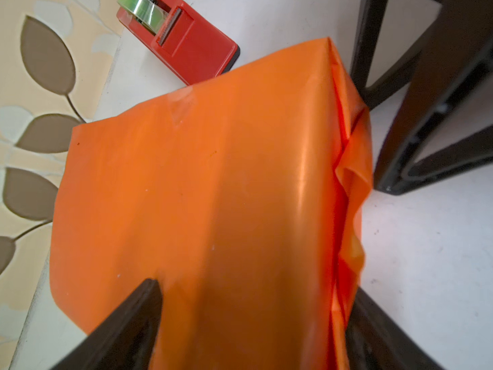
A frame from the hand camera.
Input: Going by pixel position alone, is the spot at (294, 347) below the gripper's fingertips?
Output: Yes
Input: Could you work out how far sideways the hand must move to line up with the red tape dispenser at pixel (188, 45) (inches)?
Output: Left by 2in
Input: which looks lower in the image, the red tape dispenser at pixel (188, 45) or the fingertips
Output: The fingertips
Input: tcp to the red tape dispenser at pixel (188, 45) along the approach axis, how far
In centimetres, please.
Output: 16cm
